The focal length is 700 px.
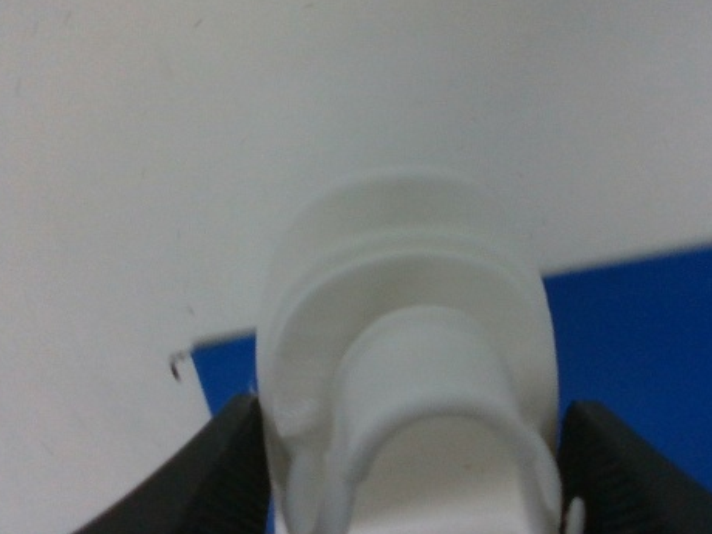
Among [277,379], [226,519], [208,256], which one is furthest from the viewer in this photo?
[208,256]

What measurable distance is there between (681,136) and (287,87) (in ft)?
0.33

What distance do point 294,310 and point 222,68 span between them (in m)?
0.09

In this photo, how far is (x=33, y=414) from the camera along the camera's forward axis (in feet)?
0.68

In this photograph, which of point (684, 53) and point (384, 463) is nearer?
point (384, 463)

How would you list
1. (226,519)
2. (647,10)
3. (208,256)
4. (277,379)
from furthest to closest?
1. (208,256)
2. (647,10)
3. (277,379)
4. (226,519)

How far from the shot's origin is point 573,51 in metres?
0.17

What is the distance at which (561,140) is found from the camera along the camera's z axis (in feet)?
0.57

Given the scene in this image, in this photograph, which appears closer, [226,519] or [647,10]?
[226,519]

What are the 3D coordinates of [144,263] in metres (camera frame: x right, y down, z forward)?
(-0.059, -0.001, 0.196)

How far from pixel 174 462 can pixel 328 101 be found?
115mm

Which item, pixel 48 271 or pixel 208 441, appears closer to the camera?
pixel 208 441

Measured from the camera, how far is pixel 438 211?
0.18 metres

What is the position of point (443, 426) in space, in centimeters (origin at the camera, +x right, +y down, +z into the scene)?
(1.3, 2.3, 10.2)

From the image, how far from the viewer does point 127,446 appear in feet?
0.67

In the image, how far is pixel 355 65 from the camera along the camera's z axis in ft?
0.59

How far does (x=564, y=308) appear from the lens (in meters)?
0.18

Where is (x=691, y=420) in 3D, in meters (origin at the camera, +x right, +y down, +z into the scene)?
(0.087, 0.040, 0.182)

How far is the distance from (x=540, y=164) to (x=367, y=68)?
5.1 centimetres

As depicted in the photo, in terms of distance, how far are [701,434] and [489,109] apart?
0.10 meters

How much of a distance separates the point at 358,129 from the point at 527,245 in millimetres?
54

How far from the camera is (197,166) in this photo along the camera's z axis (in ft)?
0.62

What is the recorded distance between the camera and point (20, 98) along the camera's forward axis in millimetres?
191
